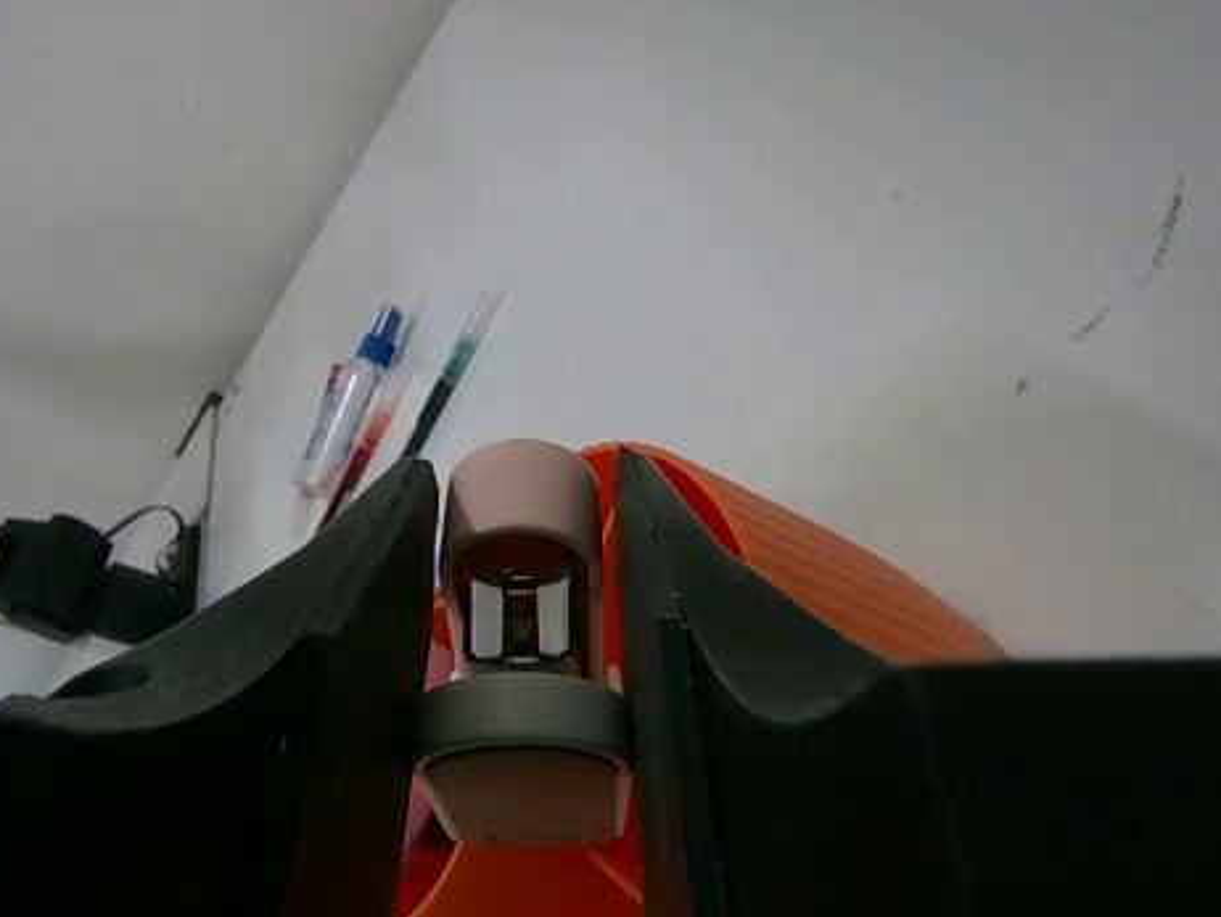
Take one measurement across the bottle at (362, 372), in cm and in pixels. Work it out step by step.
True span ≈ 13.1 cm
Edges: (307, 494), (393, 306)
Span in pixels = √((393 − 307)² + (494 − 306)²) = 207 px
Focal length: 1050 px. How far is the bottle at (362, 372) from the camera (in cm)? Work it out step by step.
Distance from the camera = focal length × true span / span in pixels = 1050 × 13.1 / 207 = 66.4 cm
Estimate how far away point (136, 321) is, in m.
1.091
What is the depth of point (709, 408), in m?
0.377
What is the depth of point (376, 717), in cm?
9.1
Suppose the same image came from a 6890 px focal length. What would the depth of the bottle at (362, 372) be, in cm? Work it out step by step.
Distance from the camera = focal length × true span / span in pixels = 6890 × 13.1 / 207 = 436.0 cm
